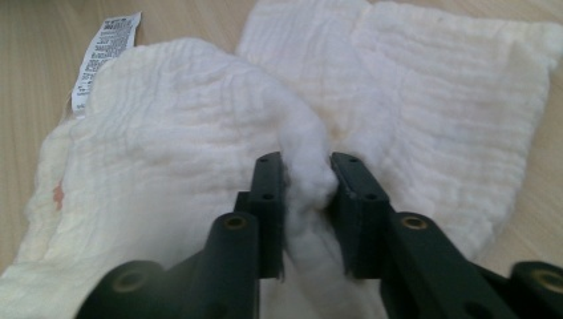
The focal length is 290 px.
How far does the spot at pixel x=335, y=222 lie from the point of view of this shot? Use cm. ~8.7 cm
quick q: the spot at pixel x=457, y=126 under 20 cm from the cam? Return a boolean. true
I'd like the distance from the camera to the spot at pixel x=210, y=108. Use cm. ~11.9 cm
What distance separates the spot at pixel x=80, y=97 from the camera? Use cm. ~17.2 cm
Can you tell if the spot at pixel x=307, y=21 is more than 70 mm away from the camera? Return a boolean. true
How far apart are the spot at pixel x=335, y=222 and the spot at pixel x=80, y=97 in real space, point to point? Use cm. ~17.1 cm
